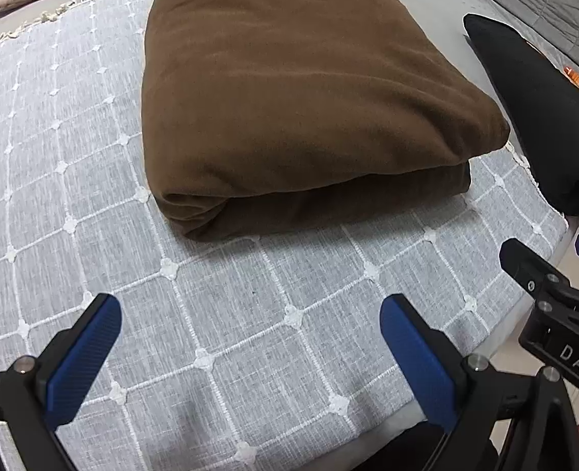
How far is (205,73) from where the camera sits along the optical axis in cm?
20.4

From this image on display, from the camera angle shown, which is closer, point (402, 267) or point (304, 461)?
point (304, 461)

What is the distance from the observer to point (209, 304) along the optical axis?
0.22 meters

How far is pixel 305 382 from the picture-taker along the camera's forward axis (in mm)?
195

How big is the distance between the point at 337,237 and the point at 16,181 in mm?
325

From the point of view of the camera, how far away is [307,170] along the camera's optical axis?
7.48 inches

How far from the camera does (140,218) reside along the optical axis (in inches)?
9.28

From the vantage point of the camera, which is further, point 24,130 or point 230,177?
point 24,130

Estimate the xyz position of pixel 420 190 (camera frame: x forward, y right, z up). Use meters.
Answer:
(0.246, 0.111, 0.036)

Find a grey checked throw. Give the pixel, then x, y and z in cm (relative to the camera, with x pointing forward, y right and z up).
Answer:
[5,205], at (21.8, -28.3, 2.6)

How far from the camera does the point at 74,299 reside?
0.20m

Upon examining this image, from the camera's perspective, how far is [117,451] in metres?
0.16

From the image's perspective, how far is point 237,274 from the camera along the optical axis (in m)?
0.23

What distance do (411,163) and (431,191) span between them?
69 mm

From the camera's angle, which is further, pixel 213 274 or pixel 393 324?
pixel 213 274

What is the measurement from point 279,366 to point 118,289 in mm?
132

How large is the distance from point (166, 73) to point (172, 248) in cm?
14.2

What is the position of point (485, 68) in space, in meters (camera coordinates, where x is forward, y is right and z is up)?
(0.397, 0.342, 0.269)
